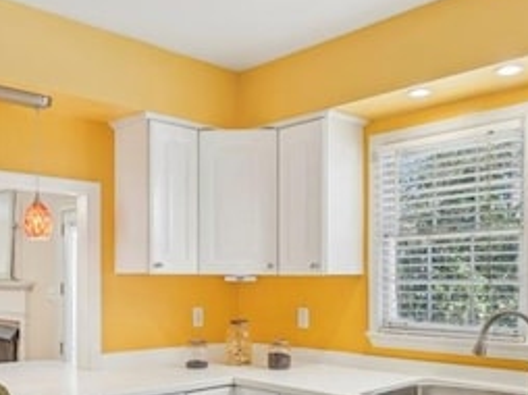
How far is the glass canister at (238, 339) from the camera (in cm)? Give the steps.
Edges: (238, 318), (238, 365)
Real size ≈ 28.2 cm
Apparent size = 365 − 318 = 47 px
Focal length ≈ 610 px
Depth = focal length × real size / apparent size = 610 × 28.2 / 47 = 366.0 cm
